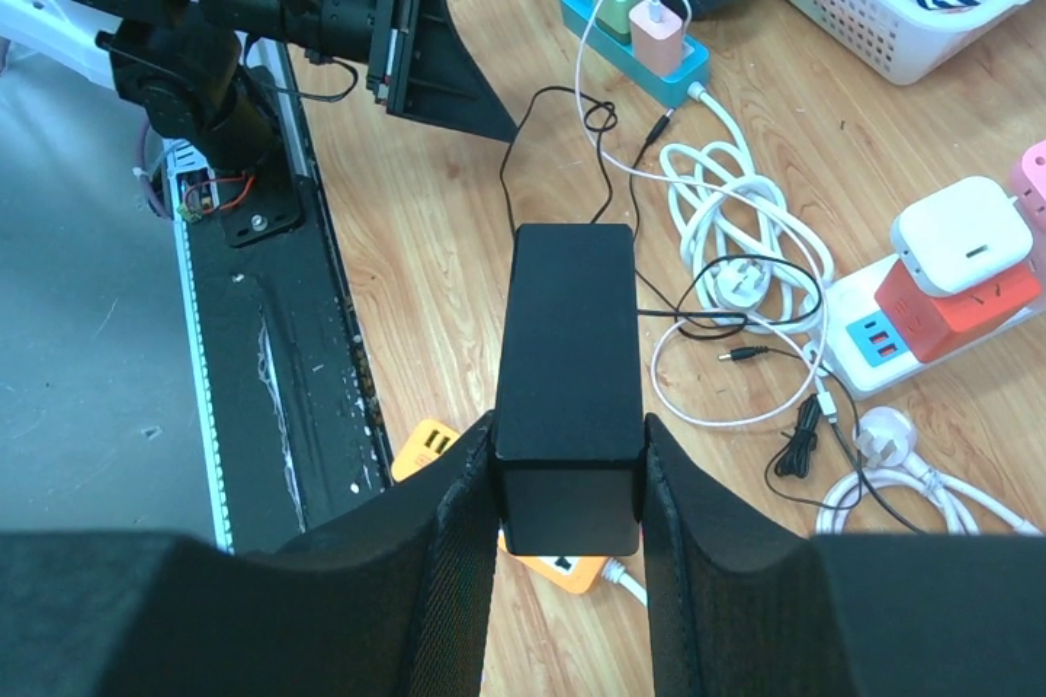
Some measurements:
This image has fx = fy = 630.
If the robot shifts sideways to the camera's left, does it go toward or away from the plug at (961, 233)?
(1) toward
(2) away from
=> (2)
Sorting the orange socket strip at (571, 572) and the plug by pixel row counted from the top, largest first, which ends up first in the list: the plug or the orange socket strip?
(1) the plug
(2) the orange socket strip
=> (2)
Which direction should the plug be nudged, left or right, to bring it sideways toward the orange socket strip in the picture?
(1) right
(2) left
=> (2)
Measuring distance in pixels from the image's bottom edge, which of the orange socket strip or the plug is closer?
(1) the plug
(2) the orange socket strip
=> (2)
